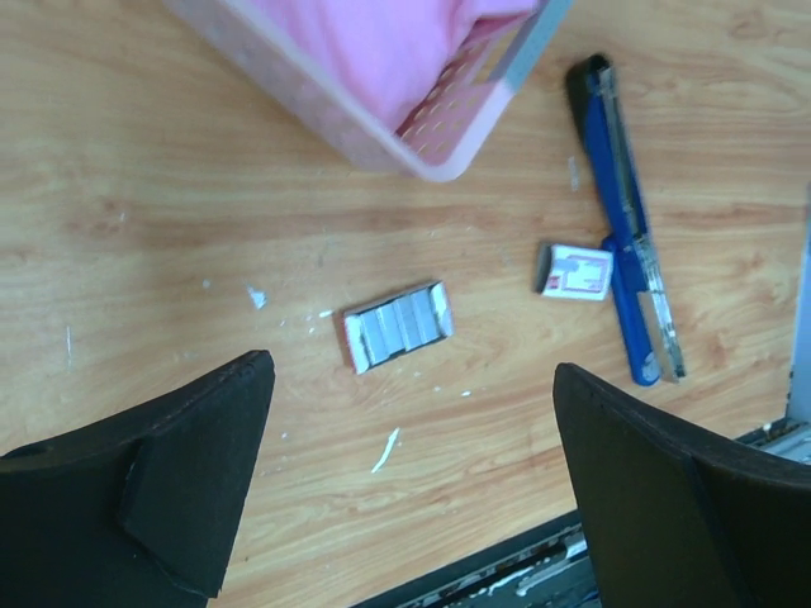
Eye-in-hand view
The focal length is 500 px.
Question: Does the pink perforated basket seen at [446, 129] lie on the left-hand or right-hand side of the gripper? Tell me briefly.
Answer: Right for the pink perforated basket.

Question: Does the blue stapler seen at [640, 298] lie on the left-hand or right-hand side of the gripper? Tell me briefly.
Answer: Right for the blue stapler.

Question: Along the gripper's forward direction, how far do the fingertips have left to the blue stapler? Tell me briefly.
Answer: Around 19.6 cm to go.

